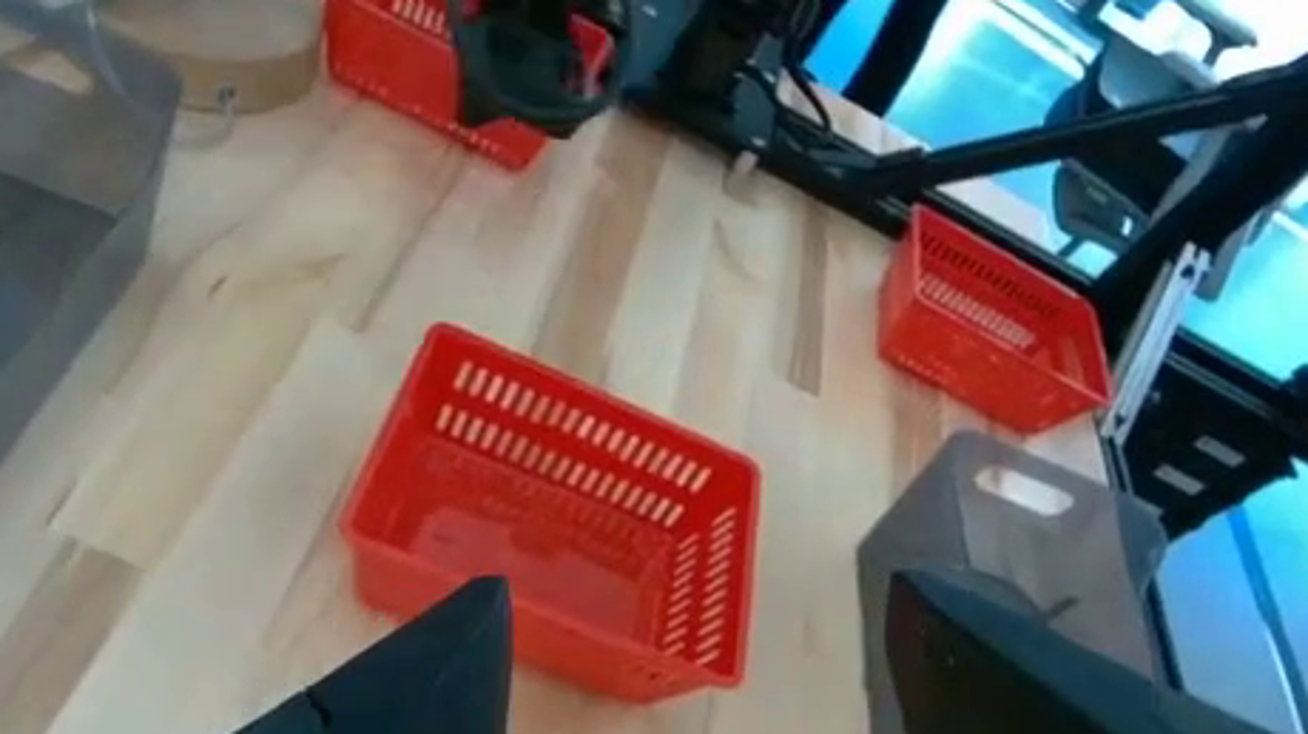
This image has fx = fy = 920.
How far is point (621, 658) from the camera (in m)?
0.326
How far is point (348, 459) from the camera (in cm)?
38.4
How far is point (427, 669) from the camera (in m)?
0.079
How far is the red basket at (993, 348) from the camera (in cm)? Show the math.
True size ≈ 17.1 cm
Edge pixels: (887, 272), (1108, 395)
Size in pixels = √((1108 - 887)² + (395 - 272)²) = 253 px
Depth = focal length × true size / size in pixels = 920 × 17.1 / 253 = 62.2 cm
